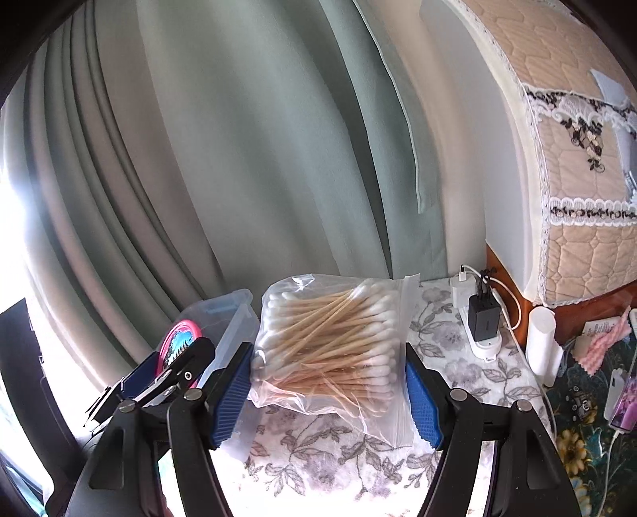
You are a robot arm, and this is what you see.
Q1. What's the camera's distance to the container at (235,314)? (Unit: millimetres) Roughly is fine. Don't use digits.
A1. Three hundred eighty-two millimetres.

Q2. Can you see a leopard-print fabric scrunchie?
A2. No.

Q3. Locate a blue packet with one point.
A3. Not in view.

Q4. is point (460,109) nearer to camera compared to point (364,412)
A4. No.

